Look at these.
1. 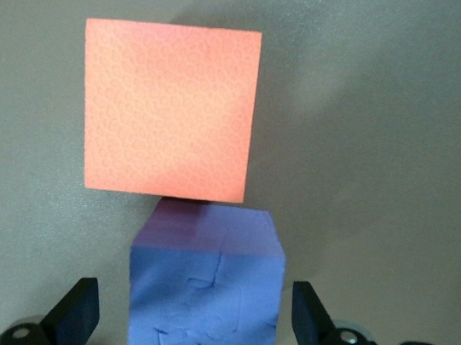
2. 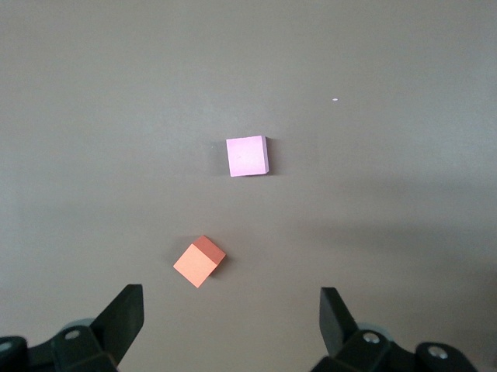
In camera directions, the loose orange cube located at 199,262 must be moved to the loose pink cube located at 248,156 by 9 cm right, 18 cm up and 3 cm back.
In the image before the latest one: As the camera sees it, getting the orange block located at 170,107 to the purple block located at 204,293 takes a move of 1 cm right, 7 cm down and 2 cm forward.
